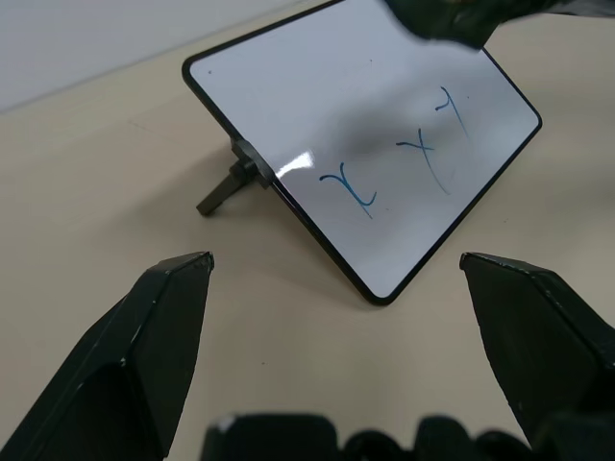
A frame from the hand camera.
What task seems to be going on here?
It looks like a task involving a small whiteboard with marks on it, perhaps writing on it or wiping it.
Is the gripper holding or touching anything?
Nothing between its jaws
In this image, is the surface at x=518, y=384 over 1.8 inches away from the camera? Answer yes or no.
Yes
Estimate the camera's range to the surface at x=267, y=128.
~9.3 inches
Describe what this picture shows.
A small black-framed whiteboard with blue handwritten marks sits on a pale beige surface, with dark gripper fingers at the lower left and right and a blurry dark green object at the top.
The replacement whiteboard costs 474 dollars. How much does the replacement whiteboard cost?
474 dollars
